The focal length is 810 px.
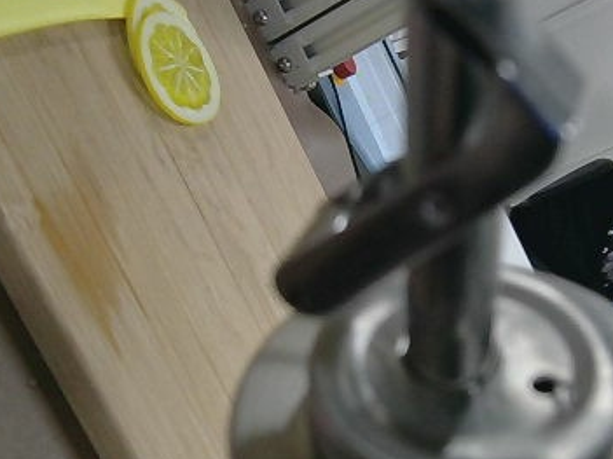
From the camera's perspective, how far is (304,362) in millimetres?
150

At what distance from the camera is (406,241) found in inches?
4.59

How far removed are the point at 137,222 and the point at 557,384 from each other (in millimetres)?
251

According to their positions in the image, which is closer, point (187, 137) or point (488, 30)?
point (488, 30)

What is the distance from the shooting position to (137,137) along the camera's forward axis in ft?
1.230

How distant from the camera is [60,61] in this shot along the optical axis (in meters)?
0.352

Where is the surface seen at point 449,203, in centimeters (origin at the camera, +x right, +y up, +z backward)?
(2.0, 0.4, -11.2)

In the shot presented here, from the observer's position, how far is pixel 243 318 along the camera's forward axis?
1.274ft

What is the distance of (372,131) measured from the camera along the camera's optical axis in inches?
33.25

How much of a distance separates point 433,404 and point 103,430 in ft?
0.670

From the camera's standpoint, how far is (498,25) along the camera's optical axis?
107 millimetres

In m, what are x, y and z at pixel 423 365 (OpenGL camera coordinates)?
(0.019, -0.023, -0.133)

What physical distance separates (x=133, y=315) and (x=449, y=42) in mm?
248

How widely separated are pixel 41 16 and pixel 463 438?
28.3cm

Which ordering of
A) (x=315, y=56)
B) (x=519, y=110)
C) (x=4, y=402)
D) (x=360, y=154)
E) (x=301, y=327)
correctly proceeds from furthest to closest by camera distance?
(x=360, y=154)
(x=315, y=56)
(x=4, y=402)
(x=301, y=327)
(x=519, y=110)

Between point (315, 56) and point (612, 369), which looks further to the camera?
point (315, 56)

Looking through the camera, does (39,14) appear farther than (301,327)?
Yes

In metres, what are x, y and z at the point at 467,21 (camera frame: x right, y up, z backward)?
(0.021, 0.028, -0.107)

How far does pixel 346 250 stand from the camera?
12.2 cm

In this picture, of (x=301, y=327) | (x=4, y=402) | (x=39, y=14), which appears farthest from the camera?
(x=39, y=14)

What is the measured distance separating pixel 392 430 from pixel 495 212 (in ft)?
0.126

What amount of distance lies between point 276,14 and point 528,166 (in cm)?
44.5

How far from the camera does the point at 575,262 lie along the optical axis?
1.773 meters
